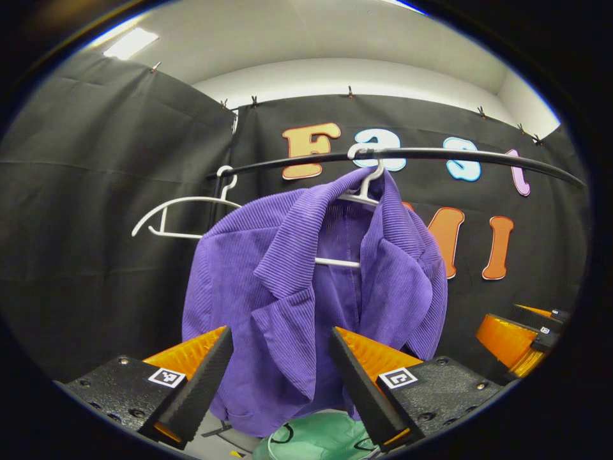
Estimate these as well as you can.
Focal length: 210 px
Distance between the spot at pixel (403, 230) and the spot at pixel (332, 98) please
Answer in millimetres. Return JSON.
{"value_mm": 988}

Estimate the camera's range to the spot at pixel (382, 241). Answer in millimetres. Return JSON.
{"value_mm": 246}

Is it the spot at pixel (218, 310) or the spot at pixel (267, 101) that's farther from the camera? Return JSON.
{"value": "spot at pixel (267, 101)"}

